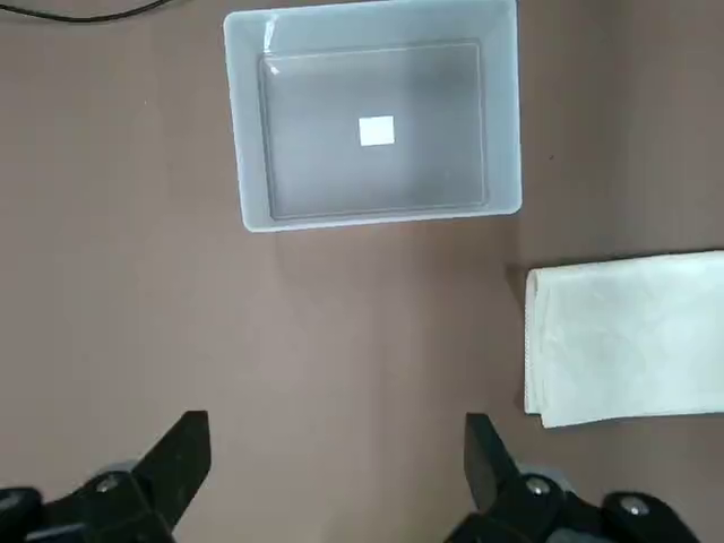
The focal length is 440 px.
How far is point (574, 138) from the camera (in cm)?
59.0
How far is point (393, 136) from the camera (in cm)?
59.3
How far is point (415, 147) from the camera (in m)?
0.59
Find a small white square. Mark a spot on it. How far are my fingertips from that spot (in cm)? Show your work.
Where the fingertips would meet: at (340, 420), depth ≈ 15.6 cm
Small white square: at (376, 129), depth ≈ 59.1 cm
Ahead = object depth - fingertip depth = 59.1 - 15.6 = 43.5 cm
Right of the fingertips ≈ 2.5 cm
Down from the fingertips ≈ -25.1 cm
Straight-line distance = sqrt(ahead^2 + right^2 + down^2) = sqrt(43.5^2 + 2.5^2 + (-25.1)^2) = 50.3 cm
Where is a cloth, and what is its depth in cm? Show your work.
Position in the image: (625, 334)
Opposite edges: (617, 261), (632, 415)
Size in pixels = sqrt((632 - 617)^2 + (415 - 261)^2) = 155 px
Actual size ≈ 22.5 cm
Depth = focal length * actual size / size in pixels = 440 * 22.5 / 155 = 63.9 cm
